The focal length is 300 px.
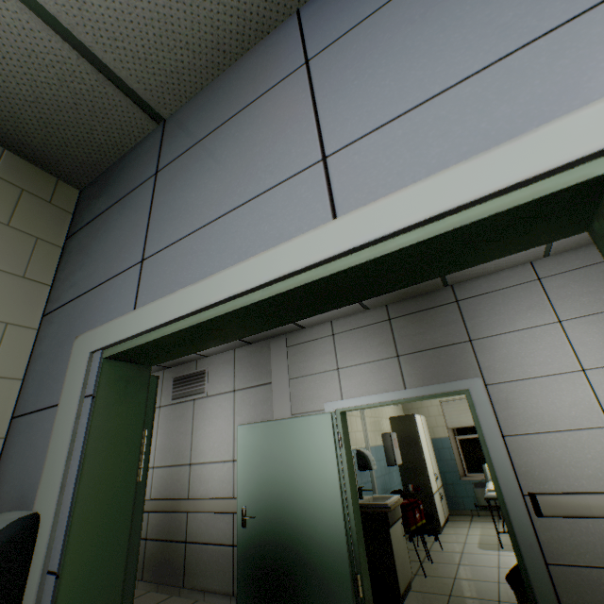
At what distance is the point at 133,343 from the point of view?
3.45 ft

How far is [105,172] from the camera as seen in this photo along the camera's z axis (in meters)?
1.80

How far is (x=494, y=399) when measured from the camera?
3.08 metres

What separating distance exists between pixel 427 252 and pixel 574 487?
10.8ft

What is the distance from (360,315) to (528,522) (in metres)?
2.59

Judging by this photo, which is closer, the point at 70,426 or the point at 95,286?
the point at 70,426

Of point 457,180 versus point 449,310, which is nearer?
point 457,180

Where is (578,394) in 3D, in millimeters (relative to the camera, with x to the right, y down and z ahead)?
(2532, 844, 2770)

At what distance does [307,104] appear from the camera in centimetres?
98

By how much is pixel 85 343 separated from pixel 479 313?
3.62 m

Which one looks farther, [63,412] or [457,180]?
[63,412]

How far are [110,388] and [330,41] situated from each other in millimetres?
1449

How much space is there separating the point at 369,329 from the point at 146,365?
316 cm

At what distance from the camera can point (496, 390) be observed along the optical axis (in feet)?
10.1

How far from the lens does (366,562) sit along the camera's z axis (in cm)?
332

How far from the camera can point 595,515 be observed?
2447 mm

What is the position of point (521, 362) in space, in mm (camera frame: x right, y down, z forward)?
(2225, 617, 3062)

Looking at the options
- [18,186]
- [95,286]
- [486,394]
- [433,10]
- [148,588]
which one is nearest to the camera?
[433,10]

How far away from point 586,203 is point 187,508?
5607mm

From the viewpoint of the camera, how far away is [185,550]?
4359 millimetres

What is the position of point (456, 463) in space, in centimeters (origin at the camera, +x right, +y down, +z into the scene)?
(363, 381, 711)

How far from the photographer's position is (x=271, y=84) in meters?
1.14

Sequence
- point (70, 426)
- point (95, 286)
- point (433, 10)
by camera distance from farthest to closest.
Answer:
point (95, 286)
point (70, 426)
point (433, 10)
